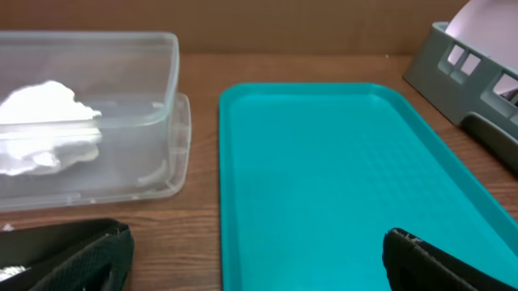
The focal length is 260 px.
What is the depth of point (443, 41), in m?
0.437
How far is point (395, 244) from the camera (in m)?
0.089
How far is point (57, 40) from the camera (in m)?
0.321
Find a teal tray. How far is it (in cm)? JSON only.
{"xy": [341, 170], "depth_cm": 32.9}
